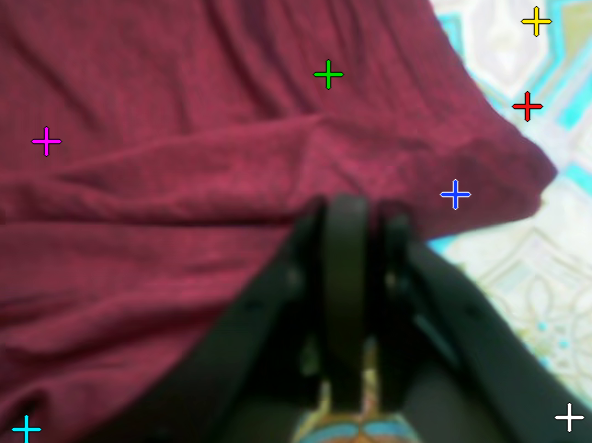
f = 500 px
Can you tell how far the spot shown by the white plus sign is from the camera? It's about 56 mm away.
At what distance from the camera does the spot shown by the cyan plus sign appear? The depth is 185 mm.
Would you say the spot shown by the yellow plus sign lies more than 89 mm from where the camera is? yep
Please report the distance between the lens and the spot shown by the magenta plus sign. Its depth is about 198 mm.
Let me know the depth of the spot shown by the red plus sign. Maybe 162 mm.
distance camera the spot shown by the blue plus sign The depth is 151 mm.
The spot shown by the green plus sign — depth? The depth is 176 mm.
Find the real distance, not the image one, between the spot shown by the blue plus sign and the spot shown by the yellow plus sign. Around 66 mm, point to point.
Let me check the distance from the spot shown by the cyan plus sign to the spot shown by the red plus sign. I get 205 mm.
